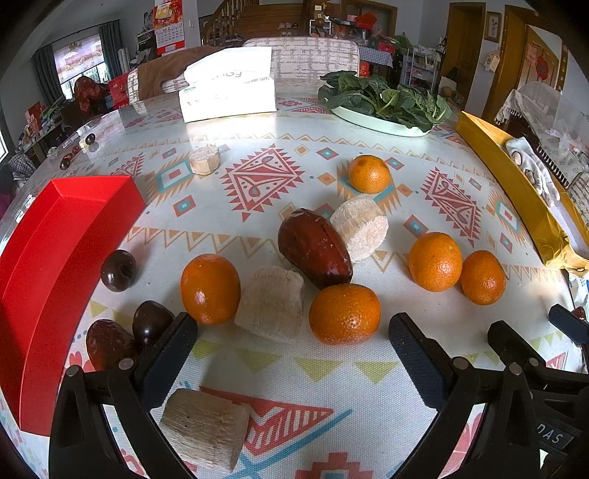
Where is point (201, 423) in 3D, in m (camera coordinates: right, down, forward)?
(-0.034, 0.065, 0.060)

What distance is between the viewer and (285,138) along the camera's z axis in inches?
8.80

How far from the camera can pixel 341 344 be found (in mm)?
87

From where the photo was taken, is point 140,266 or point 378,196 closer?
point 140,266

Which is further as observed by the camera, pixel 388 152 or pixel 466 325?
pixel 388 152

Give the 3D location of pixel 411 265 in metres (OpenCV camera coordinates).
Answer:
(0.066, 0.009, 0.114)

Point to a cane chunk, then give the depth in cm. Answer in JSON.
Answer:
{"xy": [204, 429], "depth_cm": 5.8}

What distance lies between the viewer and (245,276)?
127mm

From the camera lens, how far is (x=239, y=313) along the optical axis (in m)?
0.090

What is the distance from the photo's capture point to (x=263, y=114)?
272 millimetres

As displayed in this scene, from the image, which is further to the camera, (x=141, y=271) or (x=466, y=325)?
(x=141, y=271)

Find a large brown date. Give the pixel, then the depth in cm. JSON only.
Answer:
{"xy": [313, 248], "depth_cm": 10.7}

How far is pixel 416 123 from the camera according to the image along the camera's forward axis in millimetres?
211

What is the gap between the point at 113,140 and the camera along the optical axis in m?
0.280

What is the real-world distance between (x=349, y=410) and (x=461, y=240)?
0.147m

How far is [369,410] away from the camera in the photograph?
0.083 m

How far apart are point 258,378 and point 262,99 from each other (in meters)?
0.305

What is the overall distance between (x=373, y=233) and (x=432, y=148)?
8.35 inches

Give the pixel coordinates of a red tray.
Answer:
(55, 235)

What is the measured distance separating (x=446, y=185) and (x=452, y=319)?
0.143 meters
